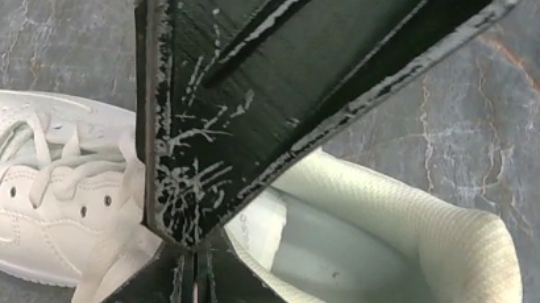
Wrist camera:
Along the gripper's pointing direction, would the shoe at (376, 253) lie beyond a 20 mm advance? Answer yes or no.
yes

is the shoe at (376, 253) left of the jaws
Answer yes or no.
no

